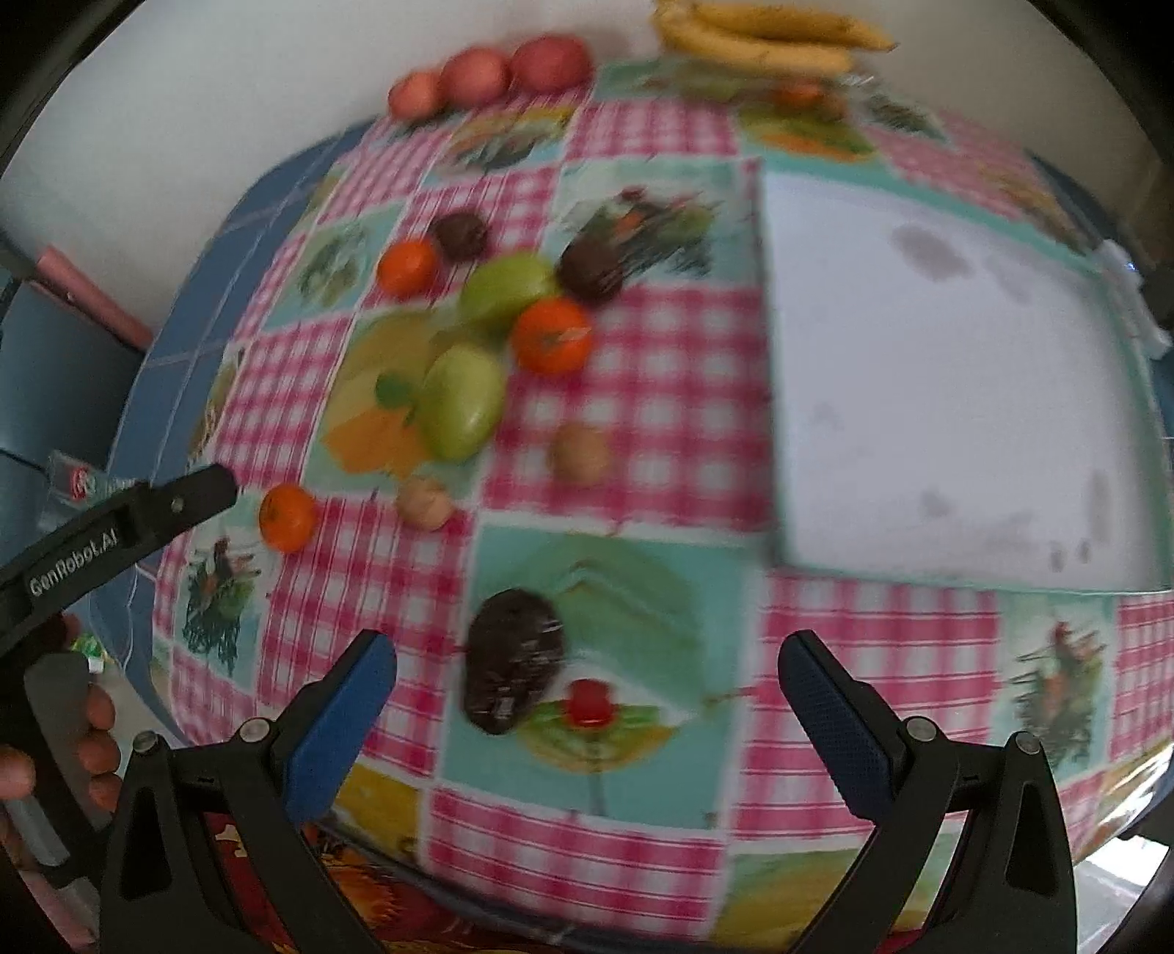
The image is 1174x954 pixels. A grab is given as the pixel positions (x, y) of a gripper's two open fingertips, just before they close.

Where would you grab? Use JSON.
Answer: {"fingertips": [[539, 489], [629, 432]]}

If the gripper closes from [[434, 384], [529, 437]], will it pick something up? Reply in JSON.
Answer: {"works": true}

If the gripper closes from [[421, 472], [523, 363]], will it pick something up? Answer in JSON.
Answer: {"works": false, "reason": "blocked"}

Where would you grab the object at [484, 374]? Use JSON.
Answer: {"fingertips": [[418, 390], [538, 447]]}

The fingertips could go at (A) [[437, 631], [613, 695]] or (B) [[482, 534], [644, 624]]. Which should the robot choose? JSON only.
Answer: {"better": "A", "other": "slips"}

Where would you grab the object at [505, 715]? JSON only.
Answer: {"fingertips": [[457, 634], [584, 693]]}

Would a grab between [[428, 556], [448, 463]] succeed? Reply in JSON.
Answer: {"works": false, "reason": "blocked"}

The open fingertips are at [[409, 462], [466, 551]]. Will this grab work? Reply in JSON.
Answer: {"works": true}

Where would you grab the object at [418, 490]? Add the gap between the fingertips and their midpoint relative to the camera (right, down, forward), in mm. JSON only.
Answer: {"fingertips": [[375, 510], [500, 498]], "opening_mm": 72, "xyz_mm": [-74, 0, 210]}

